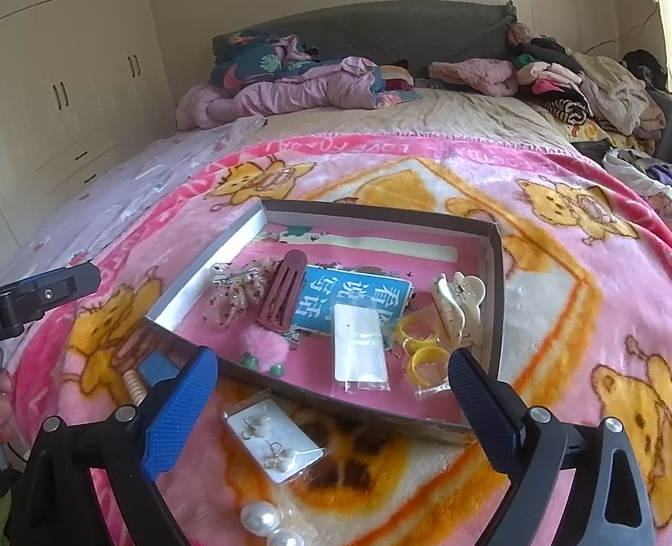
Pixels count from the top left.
The camera sees the dark comb at 281,295 at a depth of two hundred seventy-eight millimetres.
The pink pompom at 264,347 has a depth from the camera of two hundred twenty millimetres.
Between the blue card at 355,295 and the earring card at 274,440, the one closer to the camera is the earring card.
Of pixel 483,181 and the shallow cardboard box at 497,300, the one with the larger depth is pixel 483,181.
Depth comparison of pixel 350,457 and pixel 168,117: the farther is pixel 168,117.
Pixel 380,468 lies at roughly one hundred sixty-nine millimetres from the camera.
